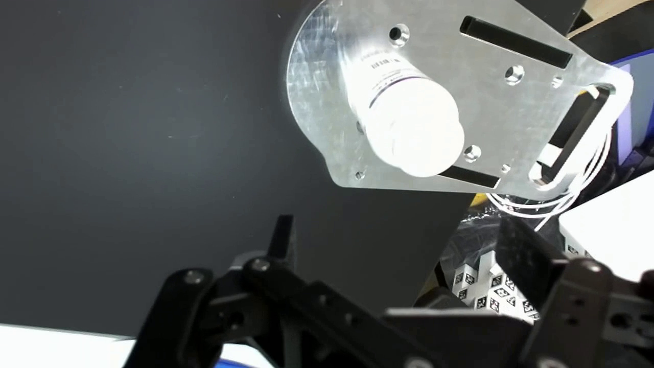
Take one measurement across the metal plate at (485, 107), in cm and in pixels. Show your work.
Physical size ~ 28.6 cm
Edges: (285, 84), (623, 106)
Apparent size = sqrt((623 - 285)**2 + (106 - 84)**2) = 339 px
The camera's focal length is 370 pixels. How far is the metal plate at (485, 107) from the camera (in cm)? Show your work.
Depth = focal length * physical size / apparent size = 370 * 28.6 / 339 = 31.2 cm
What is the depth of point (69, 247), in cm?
35.5
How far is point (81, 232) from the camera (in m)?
0.348
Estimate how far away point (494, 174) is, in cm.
33.7
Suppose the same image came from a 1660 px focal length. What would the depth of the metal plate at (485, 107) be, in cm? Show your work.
Depth = focal length * physical size / apparent size = 1660 * 28.6 / 339 = 140.0 cm
